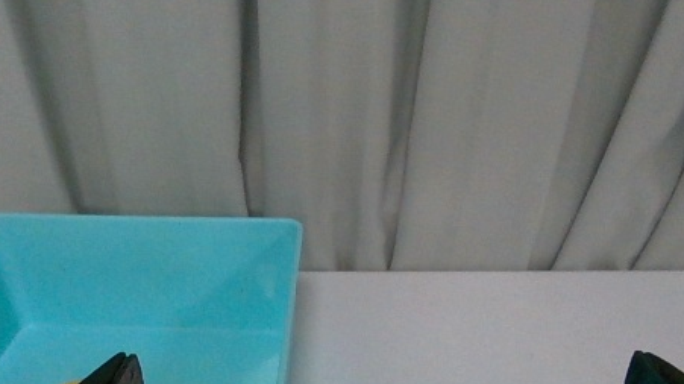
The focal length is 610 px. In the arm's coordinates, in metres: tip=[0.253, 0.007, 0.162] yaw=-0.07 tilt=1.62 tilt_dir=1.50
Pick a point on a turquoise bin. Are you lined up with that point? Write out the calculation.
Turquoise bin: pixel (35, 296)
Spot straight below the gripper: below the picture
Error right in the picture ~ -0.223 m
Error up in the picture ~ 0.307 m
Picture right, in the arm's axes = (cos(yaw), sin(yaw)) = (cos(-0.07), sin(-0.07)) = (0.998, -0.070)
Picture up, in the arm's axes = (-sin(yaw), cos(yaw)) = (0.070, 0.998)
Move = error right * picture right + error up * picture up = -0.223 * (0.998, -0.070) + 0.307 * (0.070, 0.998) = (-0.201, 0.322) m
New position = tip + move = (0.253, 0.007) + (-0.201, 0.322) = (0.052, 0.329) m
Distance to move = sqrt((-0.201)**2 + 0.322**2) = 0.380 m
Lined up (within 0.02 m)? 0.380 >= 0.02, so no
